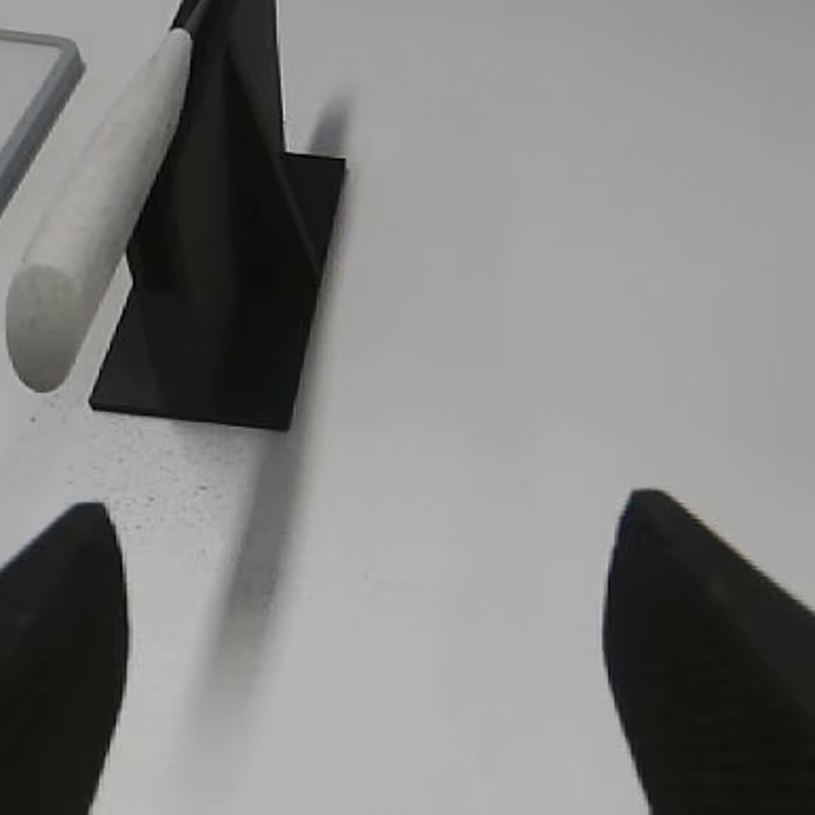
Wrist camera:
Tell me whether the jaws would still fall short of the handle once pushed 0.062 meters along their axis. Yes
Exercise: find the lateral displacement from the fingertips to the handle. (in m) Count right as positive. -0.071
